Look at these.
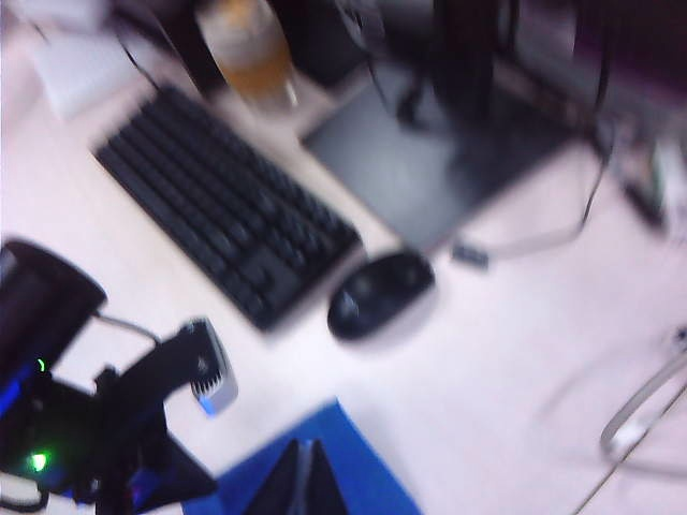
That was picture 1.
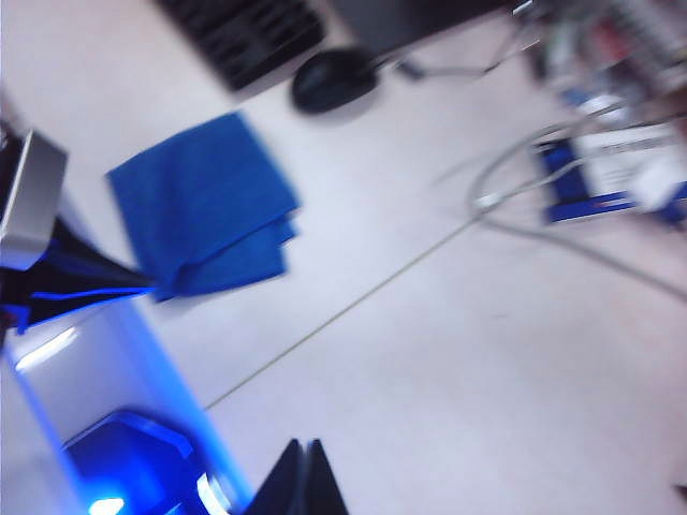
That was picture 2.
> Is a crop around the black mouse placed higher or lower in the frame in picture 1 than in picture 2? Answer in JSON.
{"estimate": "lower"}
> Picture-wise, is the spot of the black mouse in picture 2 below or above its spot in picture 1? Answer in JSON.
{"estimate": "above"}
